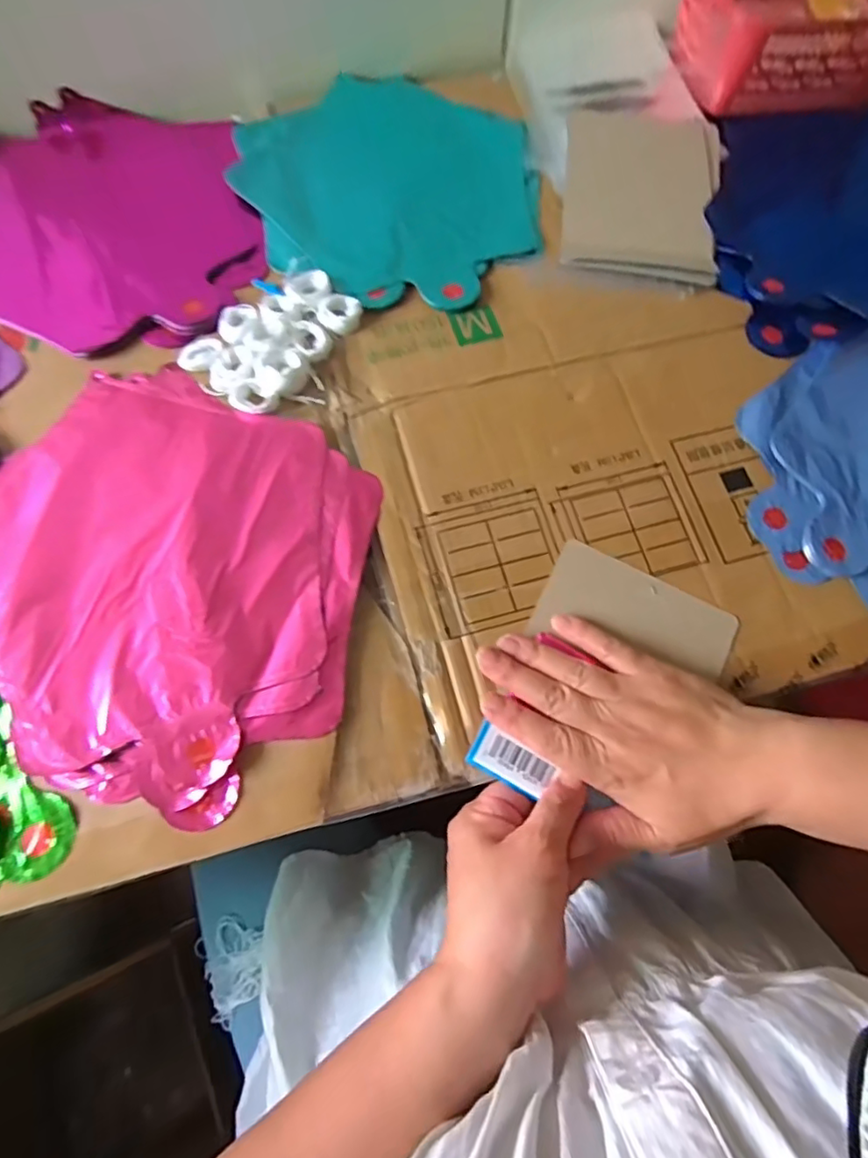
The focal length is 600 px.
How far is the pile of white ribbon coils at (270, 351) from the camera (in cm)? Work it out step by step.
Opposite edges: (212, 394), (330, 279)
Real size ≈ 11.4 cm
Size in pixels = sqrt((330 - 212)^2 + (394 - 279)^2) = 165 px
Depth = focal length * real size / size in pixels = 600 * 11.4 / 165 = 41.5 cm
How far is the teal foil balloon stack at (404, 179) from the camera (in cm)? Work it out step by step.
Opposite edges: (226, 177), (539, 179)
Real size ≈ 24.6 cm
Size in pixels = sqrt((539 - 226)^2 + (179 - 177)^2) = 313 px
Depth = focal length * real size / size in pixels = 600 * 24.6 / 313 = 47.2 cm
